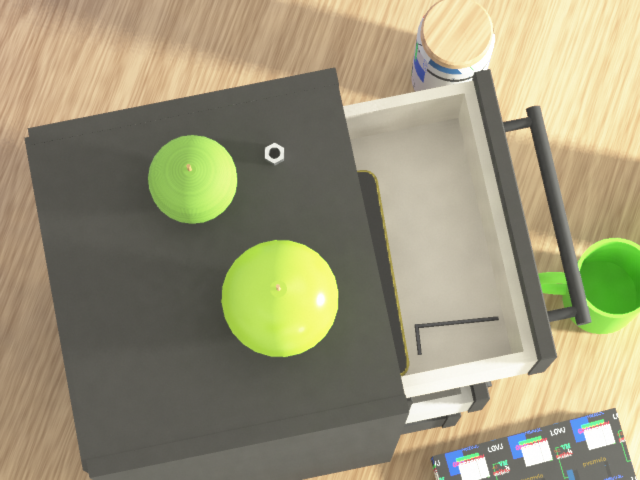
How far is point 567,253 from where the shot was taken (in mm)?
1278

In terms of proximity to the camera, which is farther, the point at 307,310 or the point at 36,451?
the point at 36,451

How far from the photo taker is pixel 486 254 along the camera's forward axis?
1324 millimetres

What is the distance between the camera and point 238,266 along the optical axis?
3.833 feet

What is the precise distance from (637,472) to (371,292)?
48.4 centimetres

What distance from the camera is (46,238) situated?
123.1 centimetres

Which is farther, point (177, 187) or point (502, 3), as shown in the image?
point (502, 3)

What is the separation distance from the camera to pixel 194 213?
1.192 m

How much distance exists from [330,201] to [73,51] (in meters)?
0.529

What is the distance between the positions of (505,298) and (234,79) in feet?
1.598

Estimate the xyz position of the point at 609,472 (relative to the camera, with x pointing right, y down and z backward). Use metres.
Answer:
(0.255, 0.205, -1.576)

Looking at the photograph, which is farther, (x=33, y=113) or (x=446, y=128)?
(x=33, y=113)

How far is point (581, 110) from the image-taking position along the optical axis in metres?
1.668

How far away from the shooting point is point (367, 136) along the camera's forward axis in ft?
4.406

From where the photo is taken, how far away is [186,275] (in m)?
1.225

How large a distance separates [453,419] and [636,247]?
0.714ft

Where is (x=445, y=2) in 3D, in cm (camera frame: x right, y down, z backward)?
(10.8, -20.5, -154.1)
